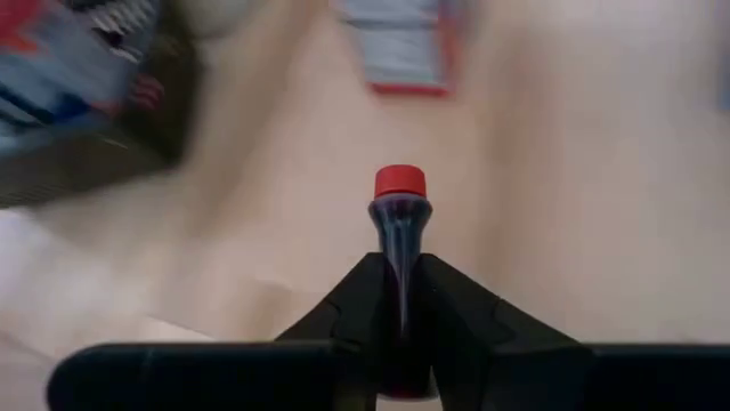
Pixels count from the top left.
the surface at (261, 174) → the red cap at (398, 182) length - 10 cm
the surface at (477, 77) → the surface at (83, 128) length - 17 cm
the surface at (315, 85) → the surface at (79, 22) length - 12 cm
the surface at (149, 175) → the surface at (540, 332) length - 21 cm
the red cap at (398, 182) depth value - 11 cm
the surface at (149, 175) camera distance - 20 cm
